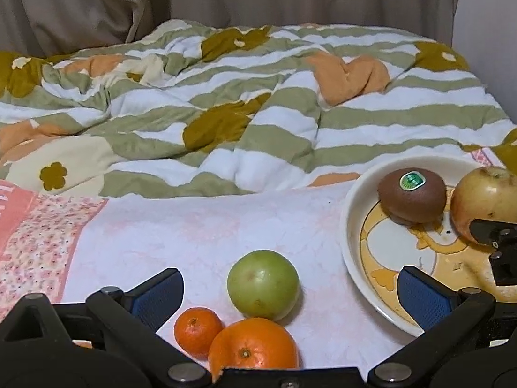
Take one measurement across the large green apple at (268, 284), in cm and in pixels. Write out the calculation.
Actual size ≈ 5.2 cm
Endpoints: (227, 279), (299, 288)
Apparent size = √((299 - 227)² + (288 - 279)²) = 73 px
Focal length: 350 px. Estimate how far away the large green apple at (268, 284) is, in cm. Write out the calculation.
Depth = focal length · actual size / apparent size = 350 · 5.2 / 73 = 24.9 cm
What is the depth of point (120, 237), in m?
0.312
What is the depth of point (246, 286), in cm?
23.3
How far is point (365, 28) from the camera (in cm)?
116.1
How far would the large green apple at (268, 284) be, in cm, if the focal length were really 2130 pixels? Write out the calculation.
Depth = focal length · actual size / apparent size = 2130 · 5.2 / 73 = 151.7 cm
